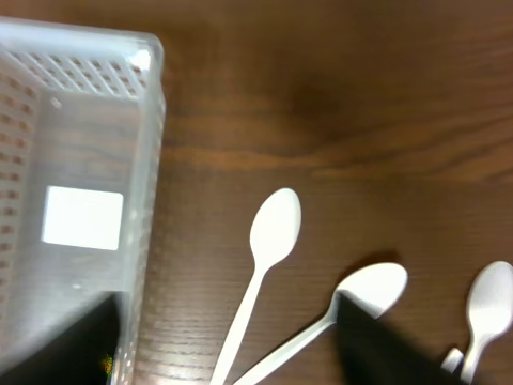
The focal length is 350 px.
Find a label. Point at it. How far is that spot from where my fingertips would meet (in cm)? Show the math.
Where the fingertips would meet: at (220, 318), depth ~ 9.5 cm
Label: at (81, 216), depth ~ 27.9 cm
Forward = object depth - fingertip depth = 27.9 - 9.5 = 18.4 cm
Right of the fingertips ~ -11.2 cm
Down from the fingertips ~ -1.4 cm
Distance = sqrt(forward**2 + right**2 + down**2) = sqrt(18.4**2 + (-11.2)**2 + (-1.4)**2) = 21.6 cm
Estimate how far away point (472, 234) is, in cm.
28.1
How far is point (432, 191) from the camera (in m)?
0.283
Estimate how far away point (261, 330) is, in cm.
27.7
